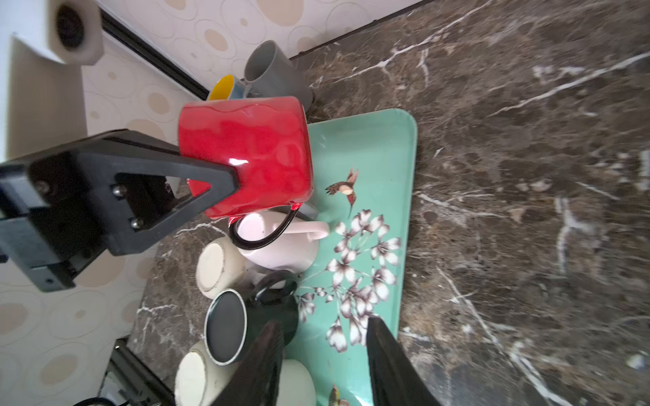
Q: As viewed from the wrist camera, by how much is the grey mug at (x=272, y=75) above or below the gripper's line? No need to be exact.
A: Up: 9 cm.
Q: how much do i slide the jaws over and up or down so they're lined up on the red mug at (x=249, y=134)
No need to be exact.
A: Left: 5 cm; up: 6 cm.
Q: What planar nudge makes the fingers point straight at the tray at (x=369, y=142)? No need to be exact.
A: Right: 7 cm; up: 0 cm.
Q: left or right to line up w/ the cream mug at (x=292, y=251)?
A: Left.
Q: Lateral shift needed to align the end effector with the black mug at (x=238, y=316)? No need to be exact.
A: Left: 10 cm.
Q: If you want to line up with the grey mug at (x=272, y=75), is it a left or a right move?
A: Left.
